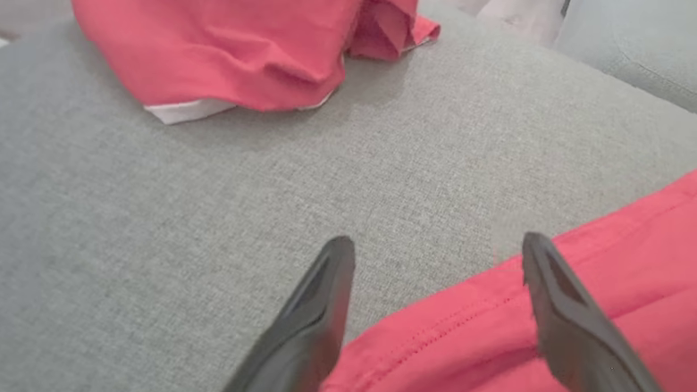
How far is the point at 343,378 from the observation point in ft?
0.48

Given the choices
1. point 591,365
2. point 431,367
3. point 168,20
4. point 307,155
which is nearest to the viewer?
point 591,365

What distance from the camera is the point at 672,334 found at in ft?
0.47

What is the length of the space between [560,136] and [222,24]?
0.21 m

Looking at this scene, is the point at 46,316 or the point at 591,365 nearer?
the point at 591,365

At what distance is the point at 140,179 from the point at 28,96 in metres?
0.08

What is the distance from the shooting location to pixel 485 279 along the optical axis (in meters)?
0.18

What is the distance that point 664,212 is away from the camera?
0.21 metres

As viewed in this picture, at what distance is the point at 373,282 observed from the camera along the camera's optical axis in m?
0.18

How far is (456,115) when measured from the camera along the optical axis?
26.9cm

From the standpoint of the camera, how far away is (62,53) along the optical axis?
268 millimetres

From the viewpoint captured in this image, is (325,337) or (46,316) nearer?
(325,337)

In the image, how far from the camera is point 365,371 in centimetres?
14.8

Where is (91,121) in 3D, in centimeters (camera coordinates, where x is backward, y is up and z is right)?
(-23.0, 3.5, -11.9)

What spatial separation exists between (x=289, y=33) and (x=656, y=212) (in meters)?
0.22

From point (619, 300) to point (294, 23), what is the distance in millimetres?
200

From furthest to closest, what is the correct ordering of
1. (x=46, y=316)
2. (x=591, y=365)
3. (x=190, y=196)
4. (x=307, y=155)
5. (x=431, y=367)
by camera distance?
(x=307, y=155), (x=190, y=196), (x=46, y=316), (x=431, y=367), (x=591, y=365)

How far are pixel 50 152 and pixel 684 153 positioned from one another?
388 mm

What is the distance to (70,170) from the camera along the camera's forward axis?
0.21m

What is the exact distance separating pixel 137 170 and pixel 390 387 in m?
0.15

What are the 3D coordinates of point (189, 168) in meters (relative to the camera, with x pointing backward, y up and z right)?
(-0.215, 0.012, -0.070)

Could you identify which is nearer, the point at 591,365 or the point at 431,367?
the point at 591,365

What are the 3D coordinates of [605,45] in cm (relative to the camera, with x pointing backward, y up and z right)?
(-60.0, 23.0, 38.3)
